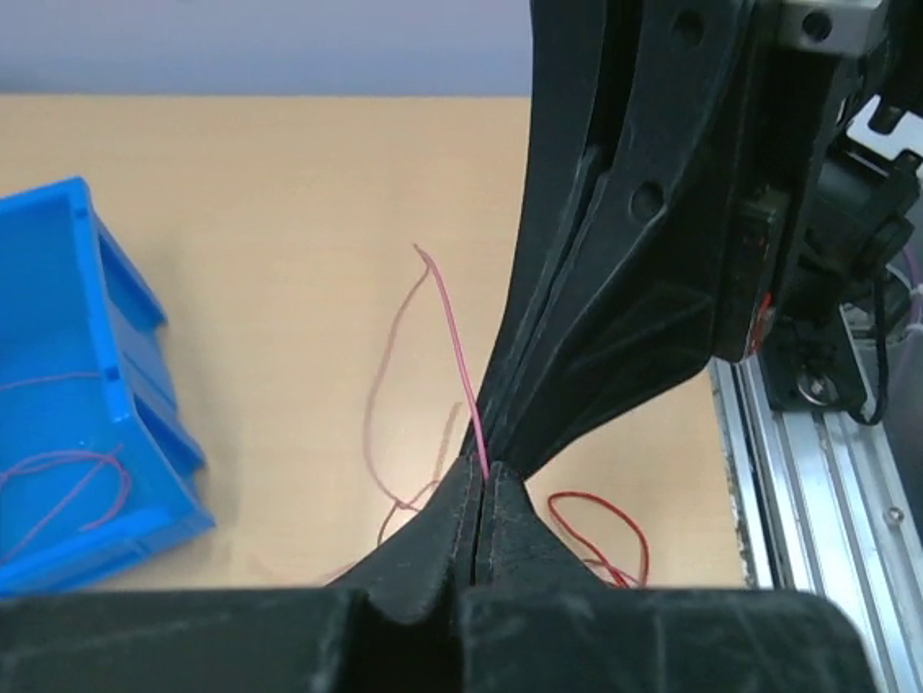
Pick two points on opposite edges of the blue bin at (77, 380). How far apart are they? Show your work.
True span ≈ 22.8 cm
Edge pixels: (99, 221), (99, 577)
Apparent span = 577 - 221 = 356 px
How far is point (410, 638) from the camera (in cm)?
4.6
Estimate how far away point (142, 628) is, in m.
0.033
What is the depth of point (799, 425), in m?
0.453
